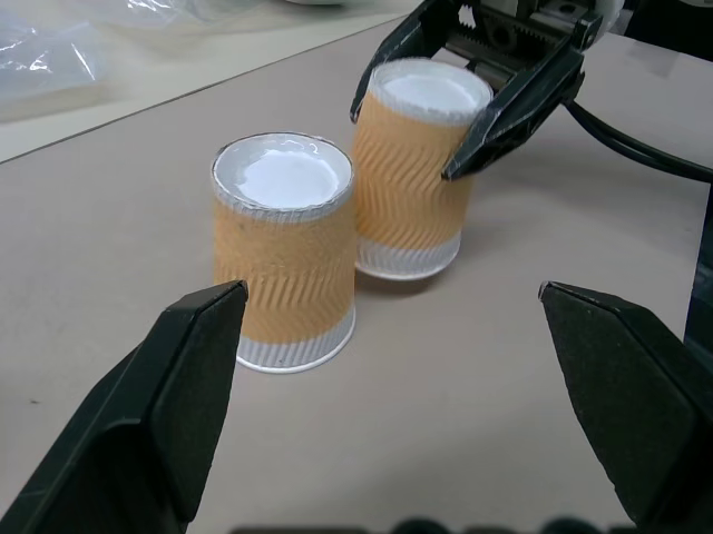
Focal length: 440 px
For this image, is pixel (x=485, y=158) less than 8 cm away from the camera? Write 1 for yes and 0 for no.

0

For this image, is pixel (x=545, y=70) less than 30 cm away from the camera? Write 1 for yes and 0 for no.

1

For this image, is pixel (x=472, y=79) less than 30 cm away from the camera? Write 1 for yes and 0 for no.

1

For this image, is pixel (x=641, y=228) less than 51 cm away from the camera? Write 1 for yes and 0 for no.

1

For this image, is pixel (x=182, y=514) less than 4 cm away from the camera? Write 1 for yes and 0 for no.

0

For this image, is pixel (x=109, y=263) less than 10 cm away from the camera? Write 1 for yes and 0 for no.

0

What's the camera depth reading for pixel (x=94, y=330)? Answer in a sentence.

The depth is 19.6 cm.

